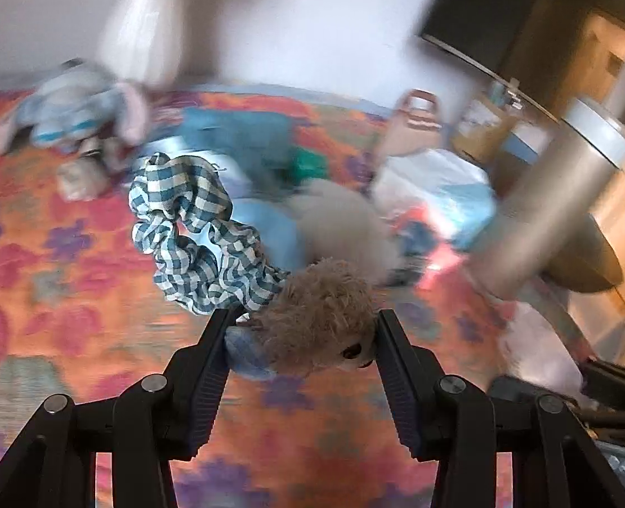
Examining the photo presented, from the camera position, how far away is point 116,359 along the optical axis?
0.474 feet

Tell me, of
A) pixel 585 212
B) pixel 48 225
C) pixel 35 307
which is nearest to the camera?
pixel 35 307

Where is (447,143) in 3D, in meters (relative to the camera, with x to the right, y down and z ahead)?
(0.258, -0.205, 0.595)

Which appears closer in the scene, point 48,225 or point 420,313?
point 48,225

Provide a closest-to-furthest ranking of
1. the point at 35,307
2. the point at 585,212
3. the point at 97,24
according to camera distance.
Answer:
the point at 35,307 → the point at 585,212 → the point at 97,24

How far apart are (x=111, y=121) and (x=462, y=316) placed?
32.3 centimetres

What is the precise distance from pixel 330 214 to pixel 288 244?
0.142 feet

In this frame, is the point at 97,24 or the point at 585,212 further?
the point at 97,24

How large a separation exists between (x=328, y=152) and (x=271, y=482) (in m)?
0.318

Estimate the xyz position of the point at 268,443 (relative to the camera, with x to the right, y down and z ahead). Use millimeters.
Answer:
(-20, 91, 148)

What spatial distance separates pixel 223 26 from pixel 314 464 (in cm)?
47.1

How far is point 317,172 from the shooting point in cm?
26.5

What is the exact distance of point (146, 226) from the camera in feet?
0.329

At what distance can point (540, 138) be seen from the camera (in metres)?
0.964

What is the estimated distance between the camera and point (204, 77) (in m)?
0.396

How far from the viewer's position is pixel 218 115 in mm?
209

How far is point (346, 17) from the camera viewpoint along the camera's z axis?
42.7cm

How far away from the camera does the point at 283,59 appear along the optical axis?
447mm

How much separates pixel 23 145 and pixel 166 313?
0.658 feet

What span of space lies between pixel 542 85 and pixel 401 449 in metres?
0.788

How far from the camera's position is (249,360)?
88 mm

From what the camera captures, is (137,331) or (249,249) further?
(137,331)

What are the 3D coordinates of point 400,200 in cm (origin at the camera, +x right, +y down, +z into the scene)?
(7.7, -4.5, 29.1)
